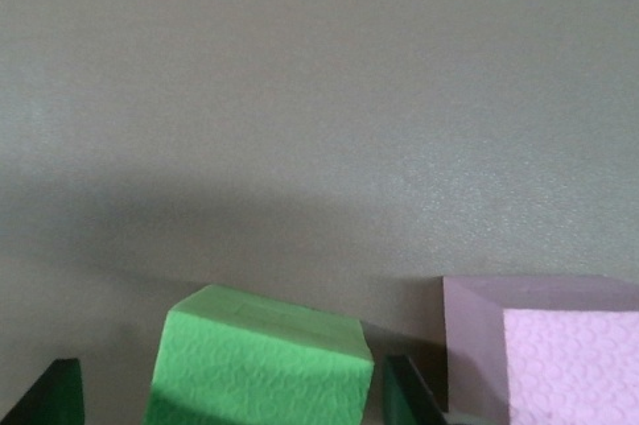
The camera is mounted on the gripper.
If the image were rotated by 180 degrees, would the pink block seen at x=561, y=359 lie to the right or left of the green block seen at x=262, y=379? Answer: left
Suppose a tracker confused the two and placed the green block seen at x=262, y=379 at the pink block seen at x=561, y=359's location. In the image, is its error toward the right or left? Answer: right
